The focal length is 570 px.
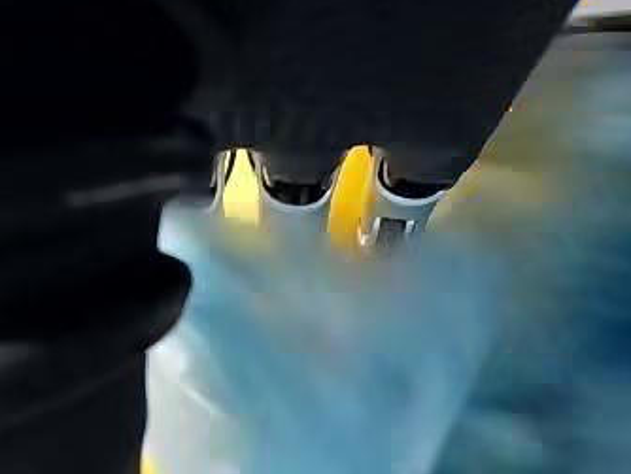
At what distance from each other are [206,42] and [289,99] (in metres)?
0.02

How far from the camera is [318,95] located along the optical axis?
72mm

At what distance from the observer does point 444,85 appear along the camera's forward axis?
0.248 feet

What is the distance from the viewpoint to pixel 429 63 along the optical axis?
70 mm

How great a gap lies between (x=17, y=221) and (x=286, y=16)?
0.100 ft

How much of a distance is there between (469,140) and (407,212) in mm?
45

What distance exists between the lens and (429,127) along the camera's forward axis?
0.09m

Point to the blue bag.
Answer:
(461, 437)

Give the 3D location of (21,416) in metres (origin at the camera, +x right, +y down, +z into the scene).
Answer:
(-0.028, 0.017, 0.049)

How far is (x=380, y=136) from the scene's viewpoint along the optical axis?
8.6 centimetres

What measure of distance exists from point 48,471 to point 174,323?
23 millimetres

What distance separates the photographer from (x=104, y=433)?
58 millimetres

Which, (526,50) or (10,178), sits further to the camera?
(526,50)

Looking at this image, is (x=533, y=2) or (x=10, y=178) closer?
(x=10, y=178)

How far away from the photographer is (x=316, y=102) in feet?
0.24

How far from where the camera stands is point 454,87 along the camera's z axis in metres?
0.08

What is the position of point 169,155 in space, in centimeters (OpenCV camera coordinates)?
(-1.4, -0.8, 5.7)
